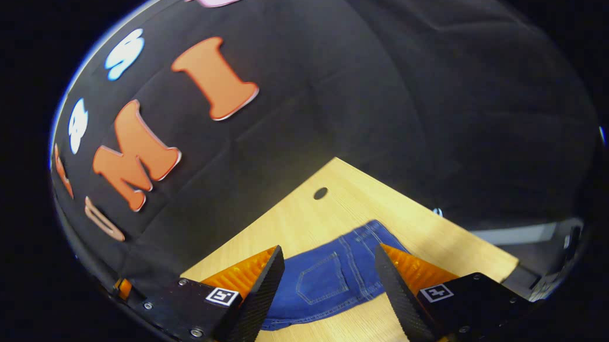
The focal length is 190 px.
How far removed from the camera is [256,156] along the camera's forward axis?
60.8 centimetres

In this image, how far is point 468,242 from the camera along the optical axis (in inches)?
7.63

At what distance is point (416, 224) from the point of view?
29.3 cm

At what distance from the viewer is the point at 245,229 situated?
2.244 feet

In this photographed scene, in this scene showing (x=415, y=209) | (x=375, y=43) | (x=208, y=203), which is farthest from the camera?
(x=208, y=203)

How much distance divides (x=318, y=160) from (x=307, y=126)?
0.496 ft

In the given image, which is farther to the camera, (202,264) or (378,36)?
(202,264)

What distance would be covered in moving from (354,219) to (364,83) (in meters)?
0.50

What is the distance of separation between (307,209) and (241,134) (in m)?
0.33

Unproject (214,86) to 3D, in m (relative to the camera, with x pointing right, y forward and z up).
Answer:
(-0.276, 0.457, 0.281)

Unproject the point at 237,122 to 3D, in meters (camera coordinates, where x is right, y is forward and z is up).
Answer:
(-0.212, 0.538, 0.169)

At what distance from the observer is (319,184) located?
0.61m

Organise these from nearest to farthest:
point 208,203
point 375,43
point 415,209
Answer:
point 415,209 < point 375,43 < point 208,203

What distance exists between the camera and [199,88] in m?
0.44

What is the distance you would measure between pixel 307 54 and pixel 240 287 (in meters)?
0.65

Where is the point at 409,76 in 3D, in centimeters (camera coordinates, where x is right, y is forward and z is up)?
(32.1, 44.8, 34.4)

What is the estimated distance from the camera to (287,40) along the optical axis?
1.496 feet

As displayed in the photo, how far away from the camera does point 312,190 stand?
2.003ft

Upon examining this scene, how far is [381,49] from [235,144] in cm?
59.1

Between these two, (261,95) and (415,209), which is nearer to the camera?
(415,209)

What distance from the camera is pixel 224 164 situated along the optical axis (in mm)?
578

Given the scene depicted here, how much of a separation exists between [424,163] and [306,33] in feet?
2.29

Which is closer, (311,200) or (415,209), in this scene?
(415,209)
